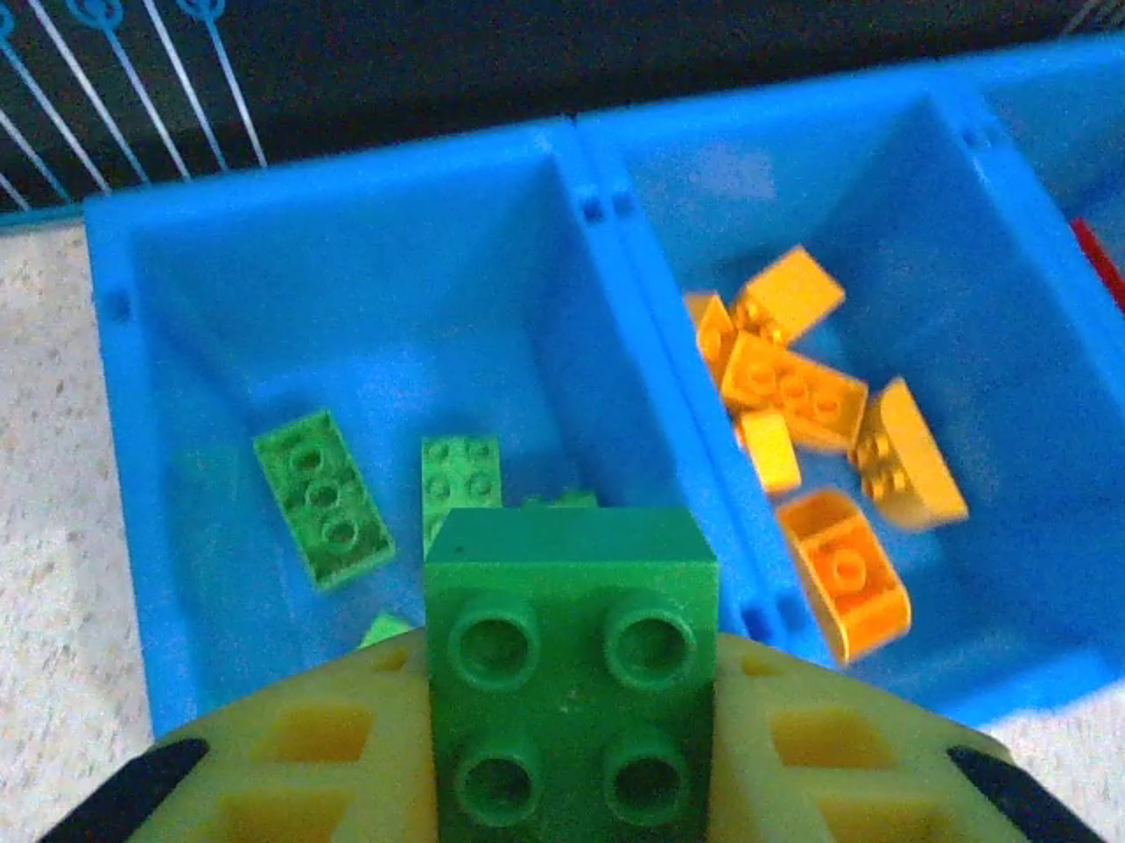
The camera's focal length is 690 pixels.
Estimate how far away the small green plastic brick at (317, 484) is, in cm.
27.9
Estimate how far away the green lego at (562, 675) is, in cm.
7.5
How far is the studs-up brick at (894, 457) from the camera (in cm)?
30.2
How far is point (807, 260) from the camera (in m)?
0.32
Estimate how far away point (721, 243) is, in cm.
31.1
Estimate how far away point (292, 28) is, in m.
0.29
